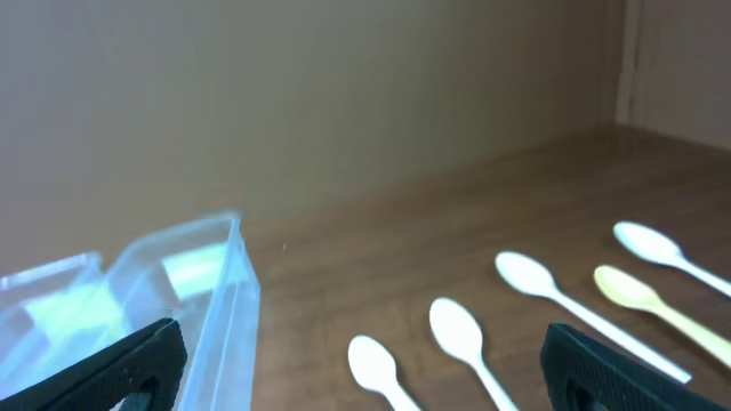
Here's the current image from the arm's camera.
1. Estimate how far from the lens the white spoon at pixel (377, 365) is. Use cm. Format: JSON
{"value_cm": 30.4}
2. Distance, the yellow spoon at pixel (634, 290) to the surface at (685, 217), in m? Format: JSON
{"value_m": 0.152}
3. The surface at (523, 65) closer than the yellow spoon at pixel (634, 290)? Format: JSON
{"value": false}
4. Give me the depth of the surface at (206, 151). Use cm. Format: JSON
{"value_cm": 56.8}
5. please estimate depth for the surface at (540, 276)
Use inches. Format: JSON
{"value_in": 13.7}
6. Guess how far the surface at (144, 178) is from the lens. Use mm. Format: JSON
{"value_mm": 569}
